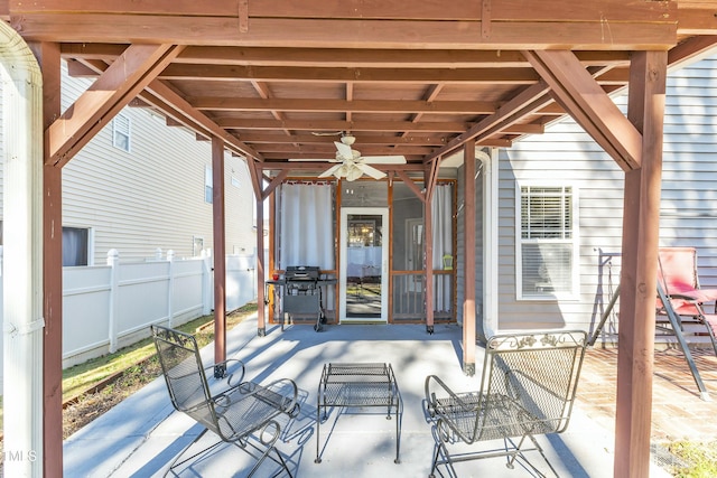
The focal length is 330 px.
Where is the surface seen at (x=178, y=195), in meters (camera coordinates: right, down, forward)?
(-5.00, -1.21, 9.09)

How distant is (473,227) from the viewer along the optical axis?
3.68m

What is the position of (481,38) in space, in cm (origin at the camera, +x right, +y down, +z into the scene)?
(70, -114, 185)

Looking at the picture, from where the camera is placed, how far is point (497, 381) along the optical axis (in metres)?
2.17

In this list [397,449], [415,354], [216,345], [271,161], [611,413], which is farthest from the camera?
[271,161]

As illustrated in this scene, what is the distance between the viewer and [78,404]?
2.98 metres

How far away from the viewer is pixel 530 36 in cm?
185

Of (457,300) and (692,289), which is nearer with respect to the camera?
(692,289)

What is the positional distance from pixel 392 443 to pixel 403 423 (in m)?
0.29

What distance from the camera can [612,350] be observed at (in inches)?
180

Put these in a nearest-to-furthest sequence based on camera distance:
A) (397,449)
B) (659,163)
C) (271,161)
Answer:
1. (659,163)
2. (397,449)
3. (271,161)

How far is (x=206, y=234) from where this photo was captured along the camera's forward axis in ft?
35.1

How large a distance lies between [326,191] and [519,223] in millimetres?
3277

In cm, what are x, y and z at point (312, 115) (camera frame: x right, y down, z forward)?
(-50, -133, 353)

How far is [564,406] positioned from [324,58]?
2656 millimetres

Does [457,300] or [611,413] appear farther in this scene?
[457,300]

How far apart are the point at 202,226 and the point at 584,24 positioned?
10.6 metres

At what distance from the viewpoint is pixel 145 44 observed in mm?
1828

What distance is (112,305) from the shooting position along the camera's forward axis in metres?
4.33

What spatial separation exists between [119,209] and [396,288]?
20.0 feet

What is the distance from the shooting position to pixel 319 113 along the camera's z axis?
345cm

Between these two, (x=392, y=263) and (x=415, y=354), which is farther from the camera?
(x=392, y=263)

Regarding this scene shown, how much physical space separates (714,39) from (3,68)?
13.1 feet
